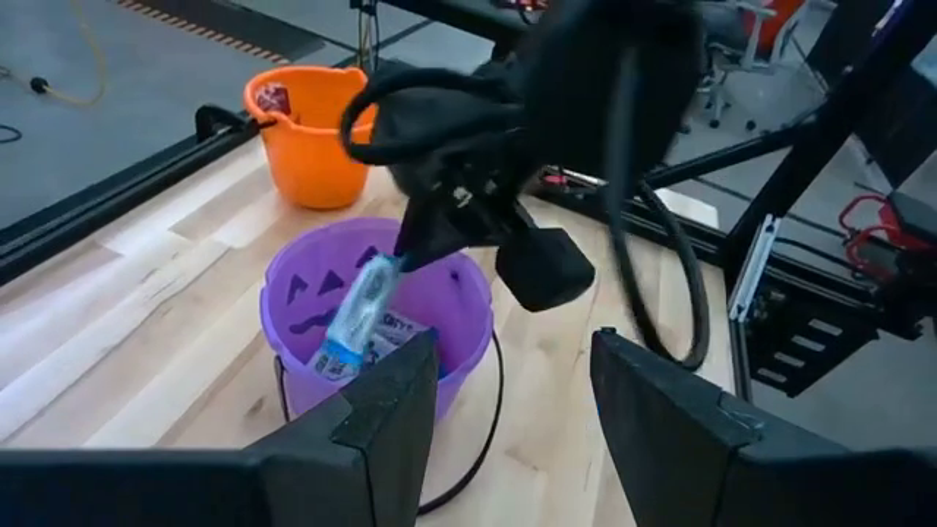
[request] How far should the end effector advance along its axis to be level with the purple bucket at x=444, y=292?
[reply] around 31.0 centimetres
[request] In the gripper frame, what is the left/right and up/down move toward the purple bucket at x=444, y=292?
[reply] 3.7 centimetres left, 11.6 centimetres down
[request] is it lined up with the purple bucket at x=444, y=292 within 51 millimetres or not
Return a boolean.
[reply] false
